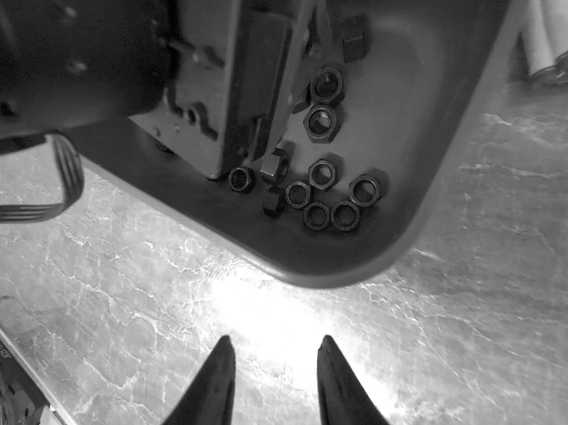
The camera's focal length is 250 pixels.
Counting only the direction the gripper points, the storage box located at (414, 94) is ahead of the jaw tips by 3.8 inches.
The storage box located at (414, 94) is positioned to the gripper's right.
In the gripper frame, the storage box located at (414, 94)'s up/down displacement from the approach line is 3.2 inches up.
